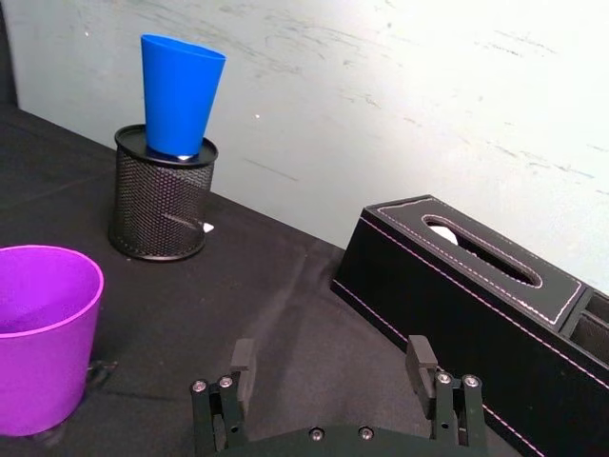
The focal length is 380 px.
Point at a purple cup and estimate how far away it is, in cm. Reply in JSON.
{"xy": [43, 333], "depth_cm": 14.7}
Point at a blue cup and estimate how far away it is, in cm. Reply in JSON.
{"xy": [179, 95], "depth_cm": 27.9}
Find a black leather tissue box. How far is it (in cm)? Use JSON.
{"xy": [466, 276], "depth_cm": 27.8}
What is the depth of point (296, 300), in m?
0.348
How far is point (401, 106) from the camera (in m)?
0.618
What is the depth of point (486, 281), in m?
0.279
